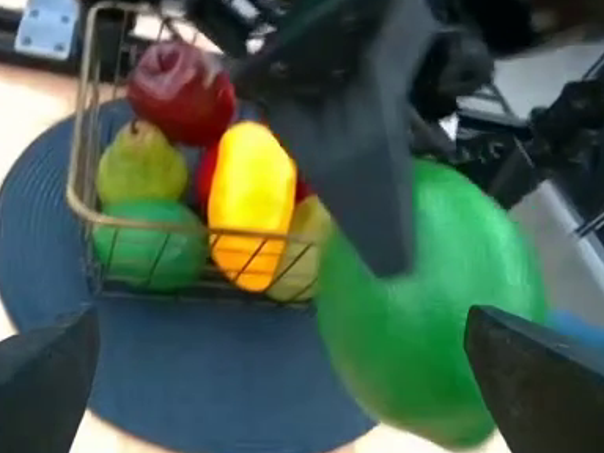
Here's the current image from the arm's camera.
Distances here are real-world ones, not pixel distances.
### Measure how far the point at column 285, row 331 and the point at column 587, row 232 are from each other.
That's roughly 202.0 centimetres.

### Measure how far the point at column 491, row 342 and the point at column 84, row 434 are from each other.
That's roughly 27.5 centimetres.

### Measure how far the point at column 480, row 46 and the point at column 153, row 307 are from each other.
That's roughly 27.0 centimetres.

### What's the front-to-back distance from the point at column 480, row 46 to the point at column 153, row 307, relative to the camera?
Roughly 16.0 centimetres.

